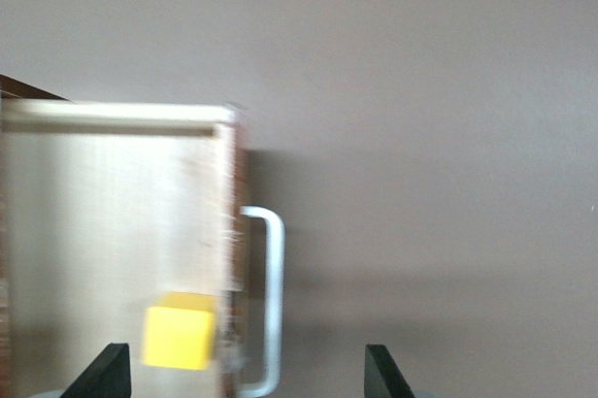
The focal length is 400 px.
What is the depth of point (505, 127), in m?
0.466
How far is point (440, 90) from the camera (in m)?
0.464
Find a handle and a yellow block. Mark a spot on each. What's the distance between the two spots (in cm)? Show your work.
Handle: at (273, 306), depth ≈ 47.8 cm
Yellow block: at (179, 326), depth ≈ 31.6 cm
Difference across the image ≈ 7.9 cm
Depth difference = 47.8 - 31.6 = 16.2 cm
Total distance = √(difference across the image² + depth difference²) = √(7.9² + 16.2²) = 18.0 cm
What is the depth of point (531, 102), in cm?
46.4
